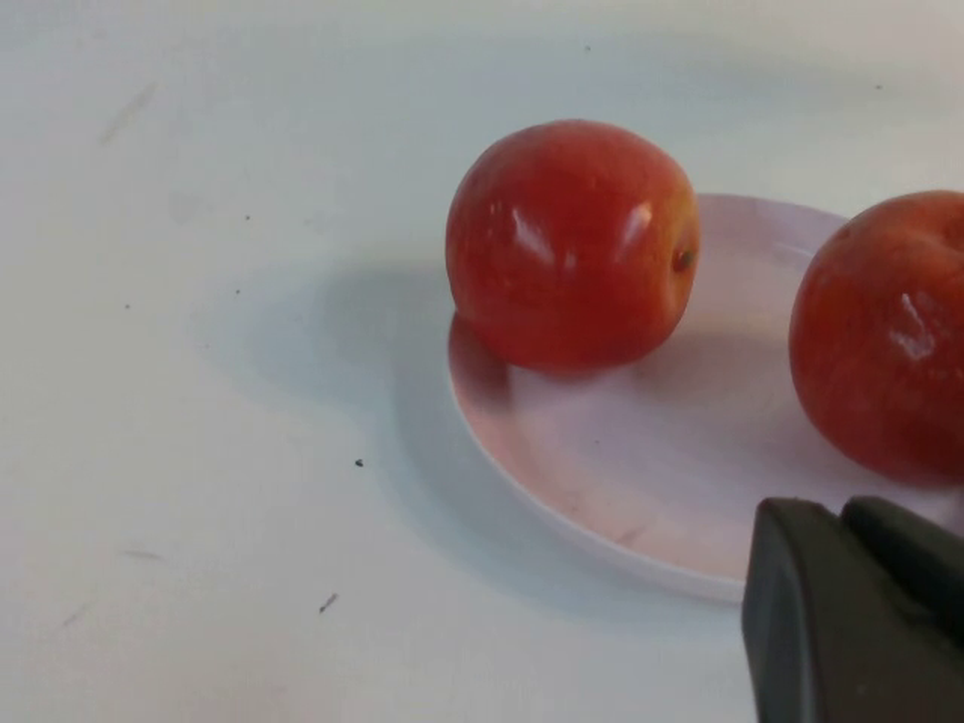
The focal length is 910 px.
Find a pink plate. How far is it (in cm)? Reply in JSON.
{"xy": [648, 460], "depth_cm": 27.6}
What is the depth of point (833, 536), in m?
0.099
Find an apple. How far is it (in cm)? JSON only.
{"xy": [878, 308], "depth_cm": 23.4}
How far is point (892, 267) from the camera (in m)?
0.234
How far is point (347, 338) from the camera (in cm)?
32.3
